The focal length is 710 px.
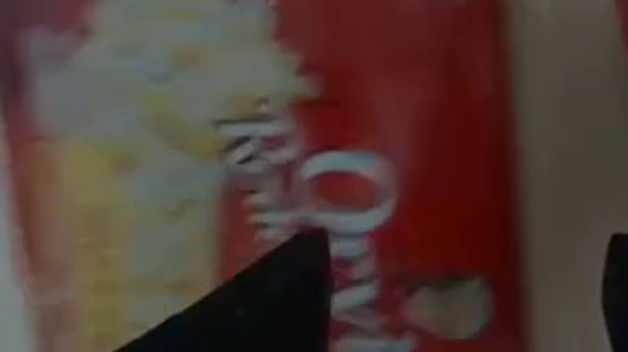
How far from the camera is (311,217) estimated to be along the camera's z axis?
134mm

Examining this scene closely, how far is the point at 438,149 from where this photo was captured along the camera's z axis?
12.4 centimetres

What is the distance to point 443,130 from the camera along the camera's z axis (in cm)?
12.4

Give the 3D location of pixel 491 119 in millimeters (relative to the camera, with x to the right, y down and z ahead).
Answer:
(31, -10, 121)

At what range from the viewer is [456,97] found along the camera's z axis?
12.2 cm

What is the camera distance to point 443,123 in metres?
0.123

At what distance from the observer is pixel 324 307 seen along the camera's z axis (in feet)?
0.323

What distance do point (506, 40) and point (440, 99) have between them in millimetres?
15

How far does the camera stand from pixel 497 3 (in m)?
0.117

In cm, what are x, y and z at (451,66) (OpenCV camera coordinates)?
(2.4, -1.9, 12.1)

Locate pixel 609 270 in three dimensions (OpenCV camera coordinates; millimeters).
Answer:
(43, 14, 99)

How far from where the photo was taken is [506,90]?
120 mm

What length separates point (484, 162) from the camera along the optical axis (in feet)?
0.403
